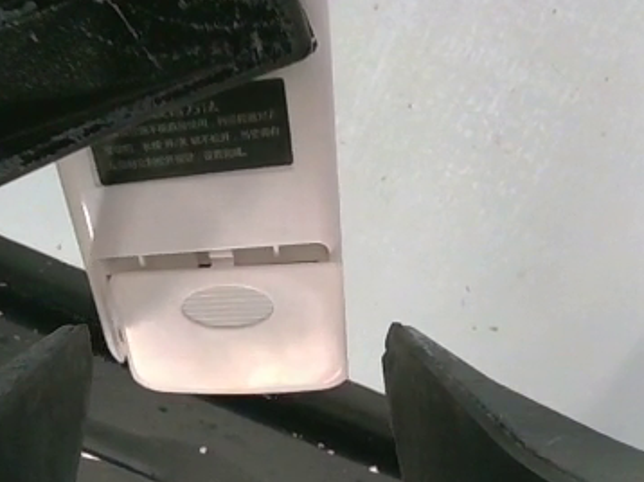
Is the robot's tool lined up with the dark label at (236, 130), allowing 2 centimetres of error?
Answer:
no
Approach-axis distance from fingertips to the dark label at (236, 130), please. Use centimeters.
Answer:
About 2.0 centimetres.
